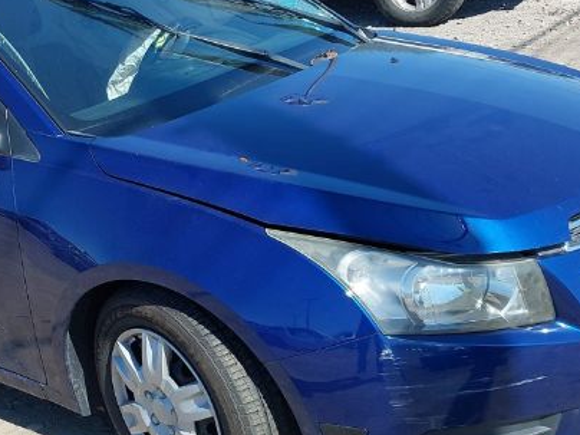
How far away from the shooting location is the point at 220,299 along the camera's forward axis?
9.40ft

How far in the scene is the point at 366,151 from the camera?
121 inches

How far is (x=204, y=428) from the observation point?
10.3 feet

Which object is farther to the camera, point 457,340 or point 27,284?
point 27,284

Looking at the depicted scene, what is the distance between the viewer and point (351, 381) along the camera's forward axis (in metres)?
2.76

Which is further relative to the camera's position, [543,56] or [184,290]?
[543,56]

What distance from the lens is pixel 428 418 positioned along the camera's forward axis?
2772 mm

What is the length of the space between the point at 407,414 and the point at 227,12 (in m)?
1.97

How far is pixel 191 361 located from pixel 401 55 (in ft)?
5.35

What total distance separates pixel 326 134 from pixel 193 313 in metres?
0.68

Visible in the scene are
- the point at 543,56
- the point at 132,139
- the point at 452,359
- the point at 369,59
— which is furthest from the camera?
the point at 543,56

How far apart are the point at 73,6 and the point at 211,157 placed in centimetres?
108

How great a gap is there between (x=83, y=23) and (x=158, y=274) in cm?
120

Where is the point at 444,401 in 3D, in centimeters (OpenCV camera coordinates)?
(39, 47, 276)

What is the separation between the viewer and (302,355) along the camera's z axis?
2.78 meters

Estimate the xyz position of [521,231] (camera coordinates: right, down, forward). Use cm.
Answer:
(59, 4, 280)

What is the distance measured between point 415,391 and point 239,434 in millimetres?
547

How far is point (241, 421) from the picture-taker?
2.96 meters

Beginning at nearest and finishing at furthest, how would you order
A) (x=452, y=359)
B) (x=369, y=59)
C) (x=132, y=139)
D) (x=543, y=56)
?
1. (x=452, y=359)
2. (x=132, y=139)
3. (x=369, y=59)
4. (x=543, y=56)

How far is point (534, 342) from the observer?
2763 millimetres

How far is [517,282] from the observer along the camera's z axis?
9.15 ft

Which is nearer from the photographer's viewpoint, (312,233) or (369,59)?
(312,233)

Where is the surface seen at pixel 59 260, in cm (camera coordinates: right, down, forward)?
(-71, 13, 322)
